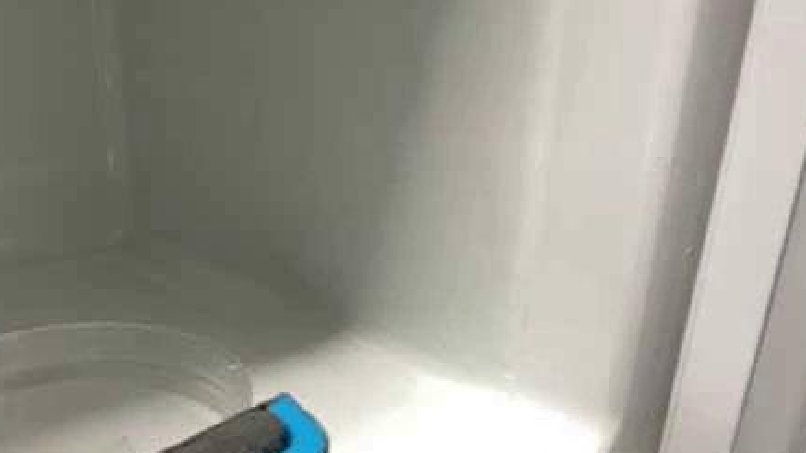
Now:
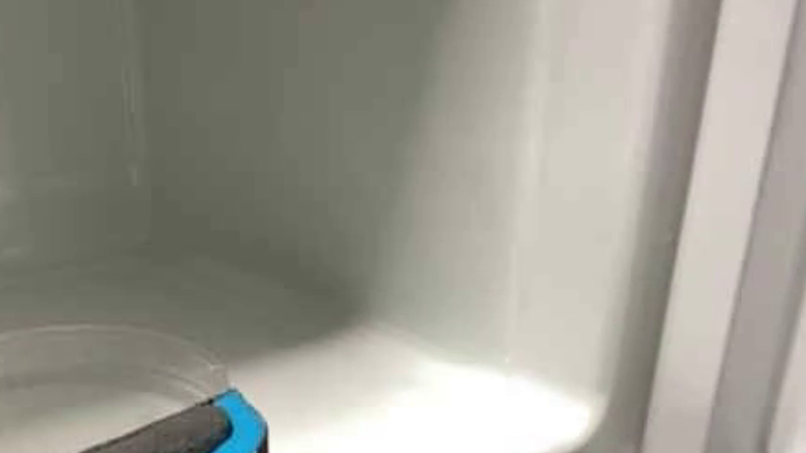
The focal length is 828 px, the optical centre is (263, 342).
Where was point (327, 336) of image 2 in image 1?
[315, 345]
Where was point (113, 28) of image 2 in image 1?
[88, 9]
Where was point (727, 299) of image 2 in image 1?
[754, 321]
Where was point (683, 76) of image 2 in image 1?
[711, 75]
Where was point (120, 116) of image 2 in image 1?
[97, 104]
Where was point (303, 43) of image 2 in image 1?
[291, 29]
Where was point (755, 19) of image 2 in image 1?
[795, 14]
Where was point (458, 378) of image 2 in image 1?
[456, 395]
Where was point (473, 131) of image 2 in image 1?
[475, 130]
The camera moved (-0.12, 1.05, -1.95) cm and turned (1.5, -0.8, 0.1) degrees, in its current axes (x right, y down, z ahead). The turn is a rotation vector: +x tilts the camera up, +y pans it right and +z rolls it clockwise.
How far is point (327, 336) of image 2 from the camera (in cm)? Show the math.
Same point in image 1: (315, 345)
Lens distortion: small
Without the rotation = (315, 345) rotated by (-1.5, 0.8, -0.1) degrees = (327, 367)
Disparity in y = 367 - 336 = 31 px
Pixels from centre = 367 - 342 = 25 px
Depth = (focal length * move down - pixels from centre * move ahead) / disparity = (828 * 1.05 - 25 * (-1.95)) / 31 = (869.4 - (-48.75)) / 31 = 918.15 / 31 = 29.6 cm
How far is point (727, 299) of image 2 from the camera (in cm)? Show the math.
Same point in image 1: (754, 321)
Lens distortion: small
Without the rotation = (754, 321) rotated by (-1.5, 0.8, -0.1) degrees = (770, 342)
Disparity in x = 770 - 727 = 43 px
Pixels from centre = 770 - 263 = 507 px
Depth = (focal length * move right - pixels from centre * move ahead) / disparity = (828 * (-0.12) - 507 * (-1.95)) / 43 = (-99.36 - (-988.65)) / 43 = 889.29 / 43 = 20.7 cm
